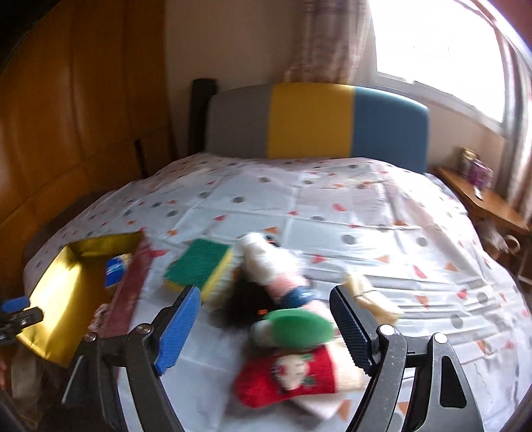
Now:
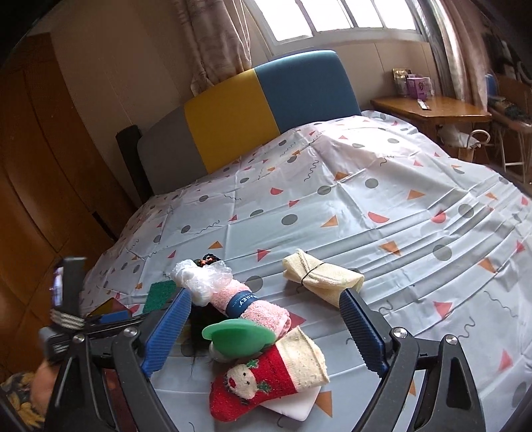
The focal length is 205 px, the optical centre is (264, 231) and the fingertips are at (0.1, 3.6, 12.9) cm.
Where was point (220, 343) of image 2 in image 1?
[286, 328]
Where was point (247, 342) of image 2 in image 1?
[310, 335]
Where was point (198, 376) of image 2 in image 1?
[223, 352]
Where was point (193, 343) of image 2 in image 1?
[228, 315]
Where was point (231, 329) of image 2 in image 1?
[303, 318]
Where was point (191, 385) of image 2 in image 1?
[213, 359]
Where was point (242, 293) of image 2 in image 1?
[303, 287]
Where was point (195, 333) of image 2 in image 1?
[234, 307]
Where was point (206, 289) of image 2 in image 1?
[276, 271]
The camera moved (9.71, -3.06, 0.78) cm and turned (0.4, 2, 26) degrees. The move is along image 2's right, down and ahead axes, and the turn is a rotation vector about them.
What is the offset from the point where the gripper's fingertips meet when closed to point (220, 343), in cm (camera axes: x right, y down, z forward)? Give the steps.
Same point in image 1: (286, 328)
Lens distortion: too large to triangulate
Depth by eye ~ 18.2 cm
Right of the camera ~ -4.4 cm
Down from the camera ~ 11.3 cm
From the fingertips = (right, down, depth) - fingertips = (-4.4, 11.3, 18.2) - (0.1, 3.6, 12.9) = (-4.5, 7.7, 5.3) cm
Between the fingers? no
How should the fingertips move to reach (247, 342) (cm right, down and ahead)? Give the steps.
Same point in image 1: (310, 335)
Lens distortion: too large to triangulate
Depth by eye ~ 17.6 cm
Right of the camera ~ -1.7 cm
Down from the camera ~ 10.6 cm
From the fingertips = (right, down, depth) - fingertips = (-1.7, 10.6, 17.6) - (0.1, 3.6, 12.9) = (-1.8, 7.0, 4.7) cm
Between the fingers? no
